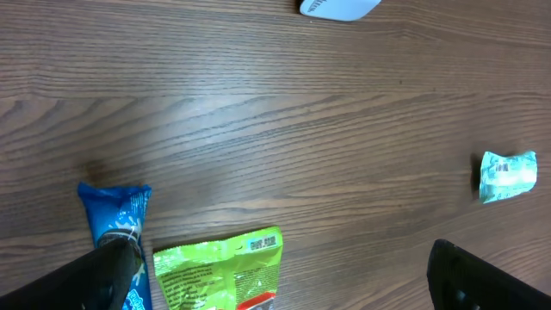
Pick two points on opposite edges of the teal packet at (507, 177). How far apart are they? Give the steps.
Actual size ≈ 7.2 cm
Endpoints: (507, 155), (508, 198)
Size in the image = sqrt((508 - 507)^2 + (198 - 155)^2) = 43 px
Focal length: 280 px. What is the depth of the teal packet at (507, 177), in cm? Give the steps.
Distance from the camera = focal length * actual size / size in the image = 280 * 7.2 / 43 = 46.9 cm
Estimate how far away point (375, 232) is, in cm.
40.0
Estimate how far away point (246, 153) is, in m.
0.323
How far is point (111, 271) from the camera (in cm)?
8.0
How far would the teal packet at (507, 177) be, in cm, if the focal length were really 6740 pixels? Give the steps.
Distance from the camera = focal length * actual size / size in the image = 6740 * 7.2 / 43 = 1128.6 cm
